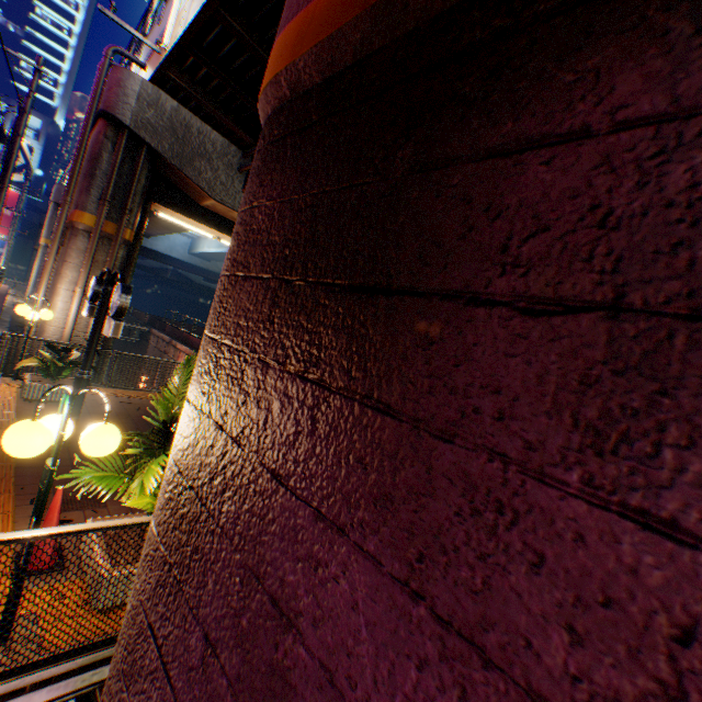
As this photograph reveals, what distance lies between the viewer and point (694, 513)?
59 centimetres

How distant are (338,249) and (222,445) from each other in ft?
3.66

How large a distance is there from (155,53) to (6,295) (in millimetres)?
17153

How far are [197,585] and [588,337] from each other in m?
1.90

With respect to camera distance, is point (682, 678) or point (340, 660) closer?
point (682, 678)

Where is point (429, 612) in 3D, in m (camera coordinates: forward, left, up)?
(0.87, -0.20, -0.65)

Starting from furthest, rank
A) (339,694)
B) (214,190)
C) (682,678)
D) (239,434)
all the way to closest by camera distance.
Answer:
(214,190) → (239,434) → (339,694) → (682,678)

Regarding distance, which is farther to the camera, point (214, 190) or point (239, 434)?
point (214, 190)

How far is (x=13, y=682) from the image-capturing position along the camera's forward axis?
9.16ft

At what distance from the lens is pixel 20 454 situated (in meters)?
2.54

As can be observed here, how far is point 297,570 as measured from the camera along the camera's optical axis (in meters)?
1.22

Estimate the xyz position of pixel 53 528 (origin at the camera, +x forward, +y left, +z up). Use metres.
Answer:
(2.69, 2.28, -1.36)

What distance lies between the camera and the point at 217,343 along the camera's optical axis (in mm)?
2016

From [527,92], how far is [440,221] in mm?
391

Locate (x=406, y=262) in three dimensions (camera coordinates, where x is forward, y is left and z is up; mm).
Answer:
(1148, -181, 289)

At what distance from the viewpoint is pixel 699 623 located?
0.57 metres

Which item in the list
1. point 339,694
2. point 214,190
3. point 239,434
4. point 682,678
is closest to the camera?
point 682,678

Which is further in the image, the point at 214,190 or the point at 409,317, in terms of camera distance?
the point at 214,190

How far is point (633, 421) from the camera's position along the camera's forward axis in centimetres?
67

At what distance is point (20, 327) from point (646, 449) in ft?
80.1

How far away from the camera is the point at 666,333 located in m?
0.67

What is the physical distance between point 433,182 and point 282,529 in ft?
4.37

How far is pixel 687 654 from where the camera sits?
1.87ft
